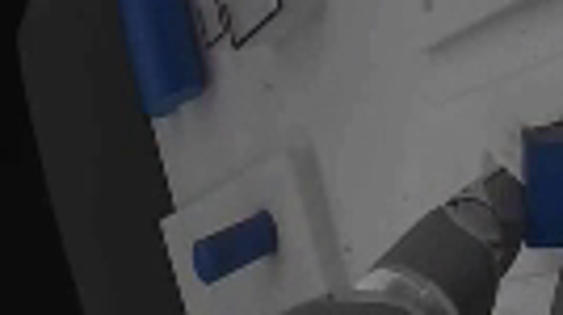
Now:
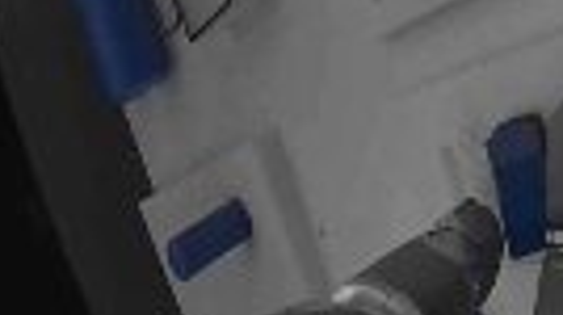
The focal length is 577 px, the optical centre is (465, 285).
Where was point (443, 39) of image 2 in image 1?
[487, 51]
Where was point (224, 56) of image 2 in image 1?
[263, 71]
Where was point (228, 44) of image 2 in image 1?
[269, 58]
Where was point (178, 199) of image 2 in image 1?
[202, 212]
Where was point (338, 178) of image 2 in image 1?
[370, 192]
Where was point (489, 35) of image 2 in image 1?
[533, 47]
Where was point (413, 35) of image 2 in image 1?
[458, 47]
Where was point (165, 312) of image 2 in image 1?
out of view
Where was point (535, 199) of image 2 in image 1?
out of view
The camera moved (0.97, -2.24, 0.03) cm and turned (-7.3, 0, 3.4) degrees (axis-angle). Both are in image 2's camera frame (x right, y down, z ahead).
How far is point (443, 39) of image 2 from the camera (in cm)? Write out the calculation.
In image 1: (487, 51)
Lens distortion: too large to triangulate
Depth by eye ≈ 16.7 cm
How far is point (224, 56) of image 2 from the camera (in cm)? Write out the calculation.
In image 1: (263, 71)
Lens distortion: too large to triangulate
Depth by eye ≈ 23.3 cm
